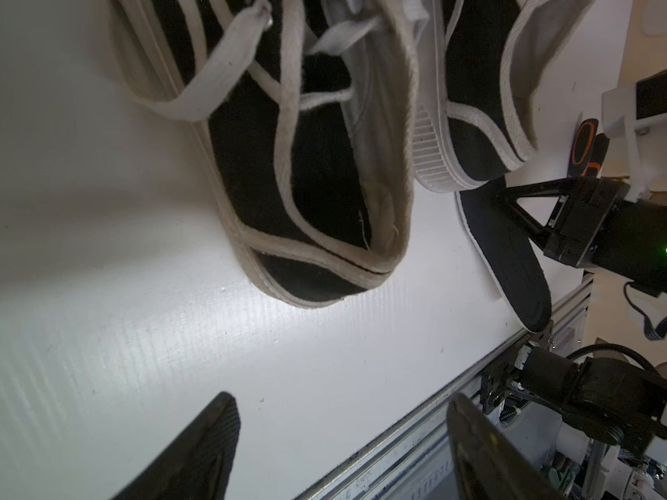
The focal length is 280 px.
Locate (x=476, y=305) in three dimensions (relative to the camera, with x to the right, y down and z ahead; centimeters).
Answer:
(17.1, 6.2, 32.6)

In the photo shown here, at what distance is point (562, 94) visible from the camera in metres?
0.34

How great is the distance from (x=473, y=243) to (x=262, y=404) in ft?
0.81

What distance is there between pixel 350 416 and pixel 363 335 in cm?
7.2

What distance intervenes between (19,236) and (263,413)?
160 mm

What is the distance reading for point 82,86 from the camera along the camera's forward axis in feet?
0.39

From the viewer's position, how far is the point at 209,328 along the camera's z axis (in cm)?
16.7

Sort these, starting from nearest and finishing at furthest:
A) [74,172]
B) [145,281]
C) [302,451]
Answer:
[74,172] → [145,281] → [302,451]

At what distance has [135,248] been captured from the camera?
0.14 metres

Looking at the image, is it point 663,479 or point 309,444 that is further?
point 663,479

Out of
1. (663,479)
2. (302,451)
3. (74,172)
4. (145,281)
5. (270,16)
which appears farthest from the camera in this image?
(663,479)

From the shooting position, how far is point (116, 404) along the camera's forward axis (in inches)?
5.88

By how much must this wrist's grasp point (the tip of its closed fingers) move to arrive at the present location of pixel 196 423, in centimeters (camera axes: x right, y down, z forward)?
(-4.1, -0.5, -1.7)

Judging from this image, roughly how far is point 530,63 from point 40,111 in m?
0.26

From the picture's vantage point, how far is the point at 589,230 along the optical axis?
0.744ft

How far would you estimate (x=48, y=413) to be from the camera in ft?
0.45

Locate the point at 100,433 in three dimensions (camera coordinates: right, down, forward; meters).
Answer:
(-0.121, 0.089, 0.148)

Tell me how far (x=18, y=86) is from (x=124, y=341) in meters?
0.11

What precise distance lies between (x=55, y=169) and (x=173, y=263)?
5.8 centimetres

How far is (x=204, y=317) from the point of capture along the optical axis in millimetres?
165

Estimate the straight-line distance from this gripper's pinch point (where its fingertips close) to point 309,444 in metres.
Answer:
0.17

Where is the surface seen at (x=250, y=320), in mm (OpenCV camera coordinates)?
(-52, 42, 180)

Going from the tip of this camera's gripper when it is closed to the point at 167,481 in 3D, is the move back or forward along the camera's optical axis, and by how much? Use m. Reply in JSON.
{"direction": "back", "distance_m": 0.033}

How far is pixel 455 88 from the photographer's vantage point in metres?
0.17

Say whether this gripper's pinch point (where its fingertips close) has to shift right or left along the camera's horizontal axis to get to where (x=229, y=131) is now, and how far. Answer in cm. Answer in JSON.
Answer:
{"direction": "left", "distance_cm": 4.2}

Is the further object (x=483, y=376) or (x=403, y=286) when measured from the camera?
(x=483, y=376)

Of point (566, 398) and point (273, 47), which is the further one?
point (566, 398)
